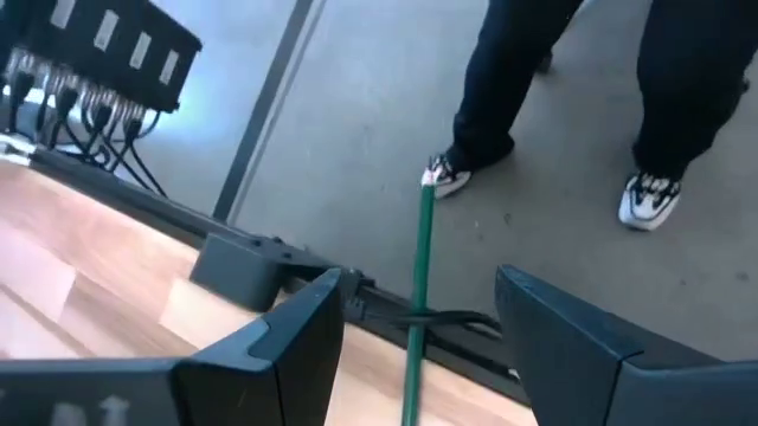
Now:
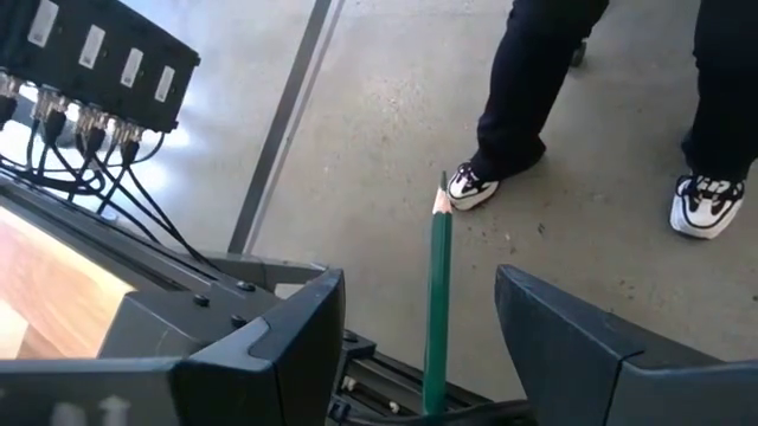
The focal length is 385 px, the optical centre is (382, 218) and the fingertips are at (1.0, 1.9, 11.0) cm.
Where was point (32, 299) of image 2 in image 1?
[78, 251]
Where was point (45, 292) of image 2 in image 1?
[92, 245]
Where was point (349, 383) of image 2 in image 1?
[361, 301]
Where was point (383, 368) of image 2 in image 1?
[383, 293]
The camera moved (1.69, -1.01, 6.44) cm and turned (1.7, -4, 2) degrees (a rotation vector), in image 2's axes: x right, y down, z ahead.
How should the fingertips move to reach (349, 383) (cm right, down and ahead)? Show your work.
Match in image 1: (361, 301)
Lens distortion: small
With the camera's turn undone = (361, 301) rotated by (-1.7, 4, -2) degrees = (391, 313)
Parallax in y = 313 - 383 = -70 px
Pixels from centre = 313 - 218 = 95 px
Depth = (focal length * move down - pixels from centre * move ahead) / parallax = (385 * (-1.01) - 95 * 6.44) / (-70) = (-388.85 - 611.8) / (-70) = -1000.65 / (-70) = 14.3 cm
Right of the camera = (x - centre x) * depth / focal length = (349 - 382) * 14.3 / 385 = -1.2 cm
Down from the camera = (y - centre y) * depth / focal length = (383 - 218) * 14.3 / 385 = 6.1 cm
From the fingertips = (right, down, depth) - fingertips = (-1.2, 6.1, 14.3) - (1.0, 1.9, 11.0) = (-2.2, 4.2, 3.3) cm
Between the fingers? no
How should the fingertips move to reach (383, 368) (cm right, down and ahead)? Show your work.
Match in image 1: (383, 293)
Lens distortion: small
With the camera's turn undone = (383, 293) rotated by (-1.7, 4, -2) degrees = (413, 305)
Parallax in y = 305 - 368 = -63 px
Pixels from centre = 305 - 218 = 87 px
Depth = (focal length * move down - pixels from centre * move ahead) / parallax = (385 * (-1.01) - 87 * 6.44) / (-63) = (-388.85 - 560.28) / (-63) = -949.13 / (-63) = 15.1 cm
Right of the camera = (x - centre x) * depth / focal length = (383 - 382) * 15.1 / 385 = 0.0 cm
Down from the camera = (y - centre y) * depth / focal length = (368 - 218) * 15.1 / 385 = 5.9 cm
From the fingertips = (right, down, depth) - fingertips = (0.0, 5.9, 15.1) - (1.0, 1.9, 11.0) = (-1.0, 4.0, 4.1) cm
Between the fingers? no
